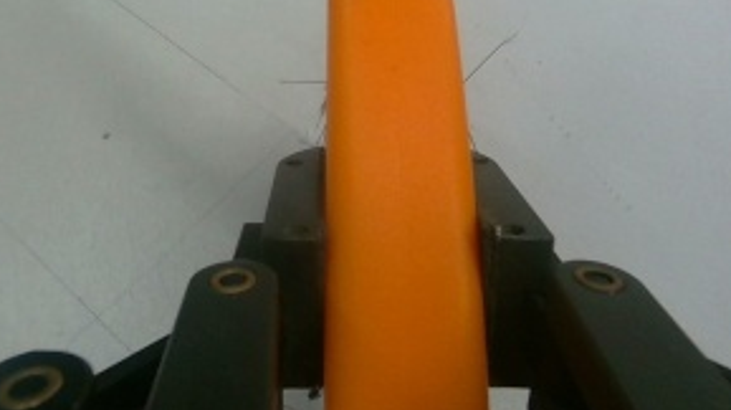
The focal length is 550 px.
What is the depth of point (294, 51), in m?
0.228
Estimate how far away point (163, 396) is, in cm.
5.2
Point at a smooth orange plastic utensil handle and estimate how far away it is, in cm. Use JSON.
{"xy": [405, 345], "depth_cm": 7.4}
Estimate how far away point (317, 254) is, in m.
0.078
